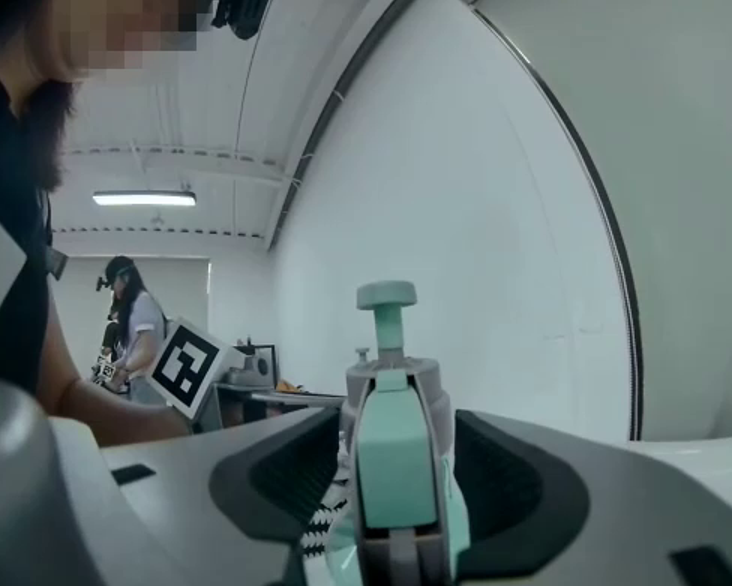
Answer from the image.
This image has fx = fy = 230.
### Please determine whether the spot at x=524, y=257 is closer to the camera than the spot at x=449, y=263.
yes

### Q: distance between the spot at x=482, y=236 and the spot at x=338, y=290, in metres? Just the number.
0.861

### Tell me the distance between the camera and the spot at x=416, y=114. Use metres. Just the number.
0.685

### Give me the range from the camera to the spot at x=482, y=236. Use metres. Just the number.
0.473

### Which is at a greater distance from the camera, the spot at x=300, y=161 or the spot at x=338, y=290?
spot at x=300, y=161

